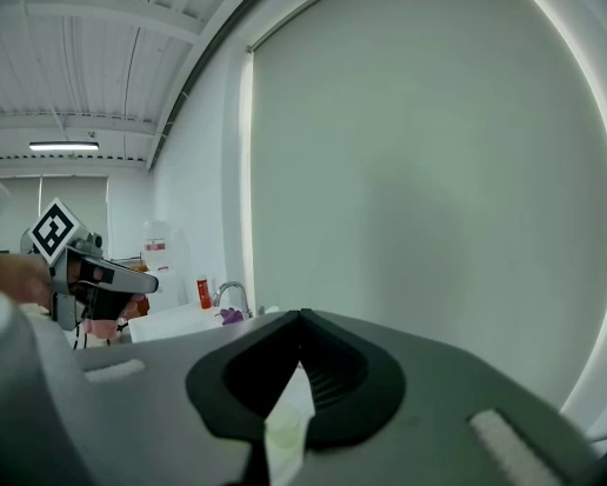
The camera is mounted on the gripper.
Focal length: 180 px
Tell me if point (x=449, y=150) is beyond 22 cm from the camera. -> Yes.
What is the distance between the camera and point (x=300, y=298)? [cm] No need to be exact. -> 80
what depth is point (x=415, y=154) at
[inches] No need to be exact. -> 17
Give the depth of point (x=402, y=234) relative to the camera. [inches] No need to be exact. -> 20
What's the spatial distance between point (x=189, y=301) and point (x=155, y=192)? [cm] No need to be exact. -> 292
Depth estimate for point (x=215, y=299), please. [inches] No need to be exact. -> 23
